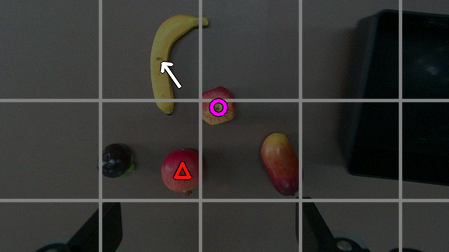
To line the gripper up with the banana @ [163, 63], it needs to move 106 mm to the left.
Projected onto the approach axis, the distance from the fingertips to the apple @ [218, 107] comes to 347 mm.
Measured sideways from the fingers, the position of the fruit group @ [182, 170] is 72 mm to the left.
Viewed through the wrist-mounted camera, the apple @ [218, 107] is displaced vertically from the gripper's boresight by 8 mm up.
